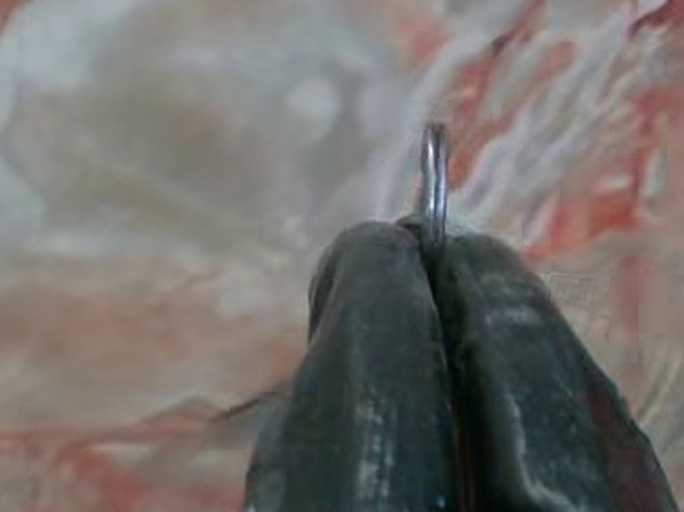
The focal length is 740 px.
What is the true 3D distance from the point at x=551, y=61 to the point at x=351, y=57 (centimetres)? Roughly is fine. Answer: 12 centimetres
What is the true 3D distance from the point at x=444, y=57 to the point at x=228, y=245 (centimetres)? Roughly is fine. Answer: 14 centimetres
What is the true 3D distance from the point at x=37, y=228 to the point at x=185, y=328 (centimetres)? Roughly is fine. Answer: 9 centimetres
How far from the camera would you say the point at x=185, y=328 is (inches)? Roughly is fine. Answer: 14 inches
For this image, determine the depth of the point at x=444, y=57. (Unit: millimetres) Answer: 348 millimetres
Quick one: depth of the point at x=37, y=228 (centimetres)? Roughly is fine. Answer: 30 centimetres
